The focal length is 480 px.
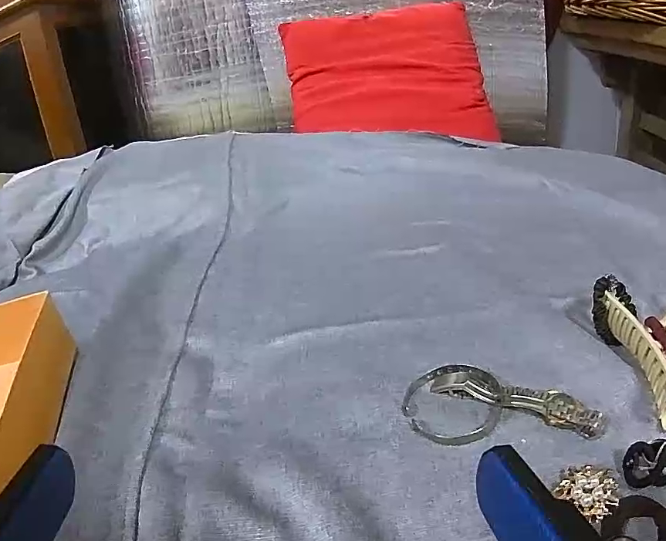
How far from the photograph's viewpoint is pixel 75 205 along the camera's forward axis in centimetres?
62.8

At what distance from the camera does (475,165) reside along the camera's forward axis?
681 millimetres

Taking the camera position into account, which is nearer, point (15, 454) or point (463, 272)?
point (15, 454)

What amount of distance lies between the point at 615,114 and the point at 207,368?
1.190 m

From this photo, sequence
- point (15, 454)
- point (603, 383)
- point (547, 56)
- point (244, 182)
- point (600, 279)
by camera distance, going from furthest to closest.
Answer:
point (547, 56), point (244, 182), point (600, 279), point (603, 383), point (15, 454)

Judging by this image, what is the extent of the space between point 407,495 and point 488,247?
291 millimetres

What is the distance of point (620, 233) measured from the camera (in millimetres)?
464

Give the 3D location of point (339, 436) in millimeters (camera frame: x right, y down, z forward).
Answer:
(5, 100, 276)

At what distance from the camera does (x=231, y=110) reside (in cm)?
107.4

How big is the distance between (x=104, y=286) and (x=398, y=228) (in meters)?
0.327

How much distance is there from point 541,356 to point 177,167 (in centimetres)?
56.2

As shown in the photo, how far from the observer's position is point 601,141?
107.8 cm

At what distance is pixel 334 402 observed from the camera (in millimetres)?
303

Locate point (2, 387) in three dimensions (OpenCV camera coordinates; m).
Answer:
(-0.283, 0.097, 0.327)

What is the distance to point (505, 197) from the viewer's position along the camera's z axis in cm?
56.6

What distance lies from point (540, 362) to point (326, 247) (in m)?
0.263

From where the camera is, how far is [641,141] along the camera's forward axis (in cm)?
100.4

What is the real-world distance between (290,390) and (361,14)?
36.23 inches

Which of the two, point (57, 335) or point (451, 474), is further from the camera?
point (57, 335)

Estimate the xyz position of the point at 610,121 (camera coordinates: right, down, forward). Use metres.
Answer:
(0.735, -0.398, 1.046)

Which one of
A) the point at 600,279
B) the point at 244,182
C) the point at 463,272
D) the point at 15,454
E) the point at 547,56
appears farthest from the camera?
the point at 547,56

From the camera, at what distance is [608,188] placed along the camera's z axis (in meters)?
0.557

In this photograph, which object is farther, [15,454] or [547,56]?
[547,56]
